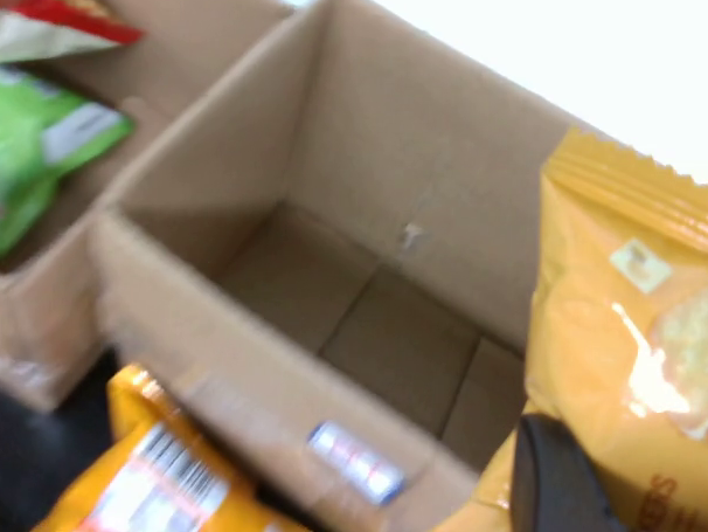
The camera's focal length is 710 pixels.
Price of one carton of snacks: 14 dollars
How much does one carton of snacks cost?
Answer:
One carton of snacks costs 14 dollars.
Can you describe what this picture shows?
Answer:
An open, empty cardboard box sits in the middle, with yellow-orange packets in front of it and to its right, and another box holding a green packet and a red and white one to its left.
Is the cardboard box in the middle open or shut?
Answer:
Open
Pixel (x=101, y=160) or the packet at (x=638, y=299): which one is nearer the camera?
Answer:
packet at (x=638, y=299)
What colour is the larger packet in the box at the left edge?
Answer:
Bright green
